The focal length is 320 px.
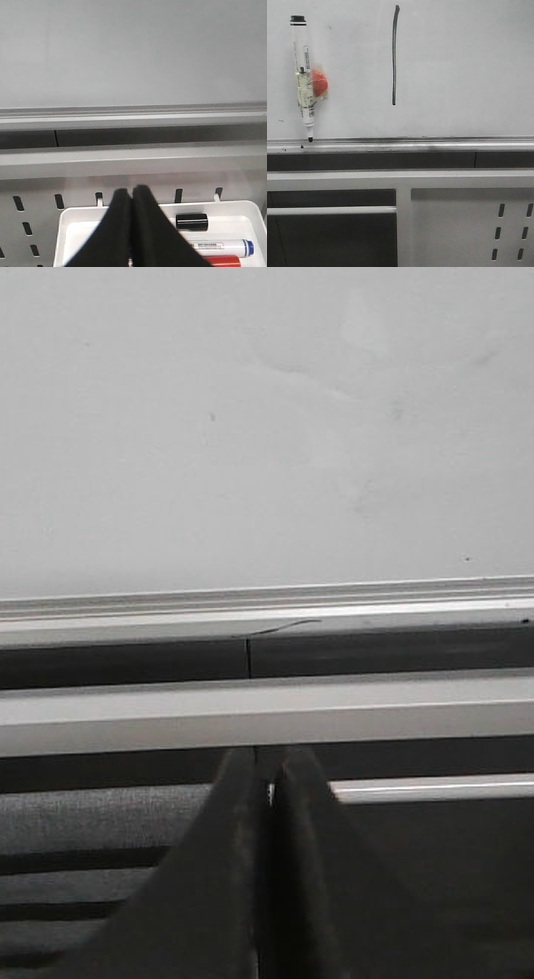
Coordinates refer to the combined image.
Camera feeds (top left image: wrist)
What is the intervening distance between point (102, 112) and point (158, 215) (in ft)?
0.562

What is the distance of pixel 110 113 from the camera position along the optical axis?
25.3 cm

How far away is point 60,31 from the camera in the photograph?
0.743ft

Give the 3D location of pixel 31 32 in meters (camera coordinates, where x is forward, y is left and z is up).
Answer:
(0.226, 0.071, 0.070)

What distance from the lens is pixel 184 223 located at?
335mm

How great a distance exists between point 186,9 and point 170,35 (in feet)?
0.068

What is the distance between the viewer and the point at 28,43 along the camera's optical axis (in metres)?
0.230

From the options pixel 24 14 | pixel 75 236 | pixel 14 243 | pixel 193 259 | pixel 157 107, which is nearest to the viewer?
pixel 193 259

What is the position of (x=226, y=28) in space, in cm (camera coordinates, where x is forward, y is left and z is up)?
(23.1, -6.6, 7.5)

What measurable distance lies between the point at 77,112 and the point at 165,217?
0.179 m

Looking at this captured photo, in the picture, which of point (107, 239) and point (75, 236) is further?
point (75, 236)

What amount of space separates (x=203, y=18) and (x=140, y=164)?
129 mm

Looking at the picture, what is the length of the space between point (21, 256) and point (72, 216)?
0.102 metres

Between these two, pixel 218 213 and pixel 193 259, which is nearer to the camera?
pixel 193 259

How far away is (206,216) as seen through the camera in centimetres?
34.1

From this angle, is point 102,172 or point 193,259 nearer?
point 193,259

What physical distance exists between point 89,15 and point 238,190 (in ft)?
0.752

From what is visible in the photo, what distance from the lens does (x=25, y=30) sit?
22.5 centimetres

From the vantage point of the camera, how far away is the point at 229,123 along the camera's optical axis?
25.5 cm

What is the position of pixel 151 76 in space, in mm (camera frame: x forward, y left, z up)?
(255, -15, 45)

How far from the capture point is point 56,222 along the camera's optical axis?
35.1cm

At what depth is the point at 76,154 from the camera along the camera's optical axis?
287mm

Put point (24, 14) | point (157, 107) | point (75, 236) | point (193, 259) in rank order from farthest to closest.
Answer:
point (75, 236), point (157, 107), point (24, 14), point (193, 259)
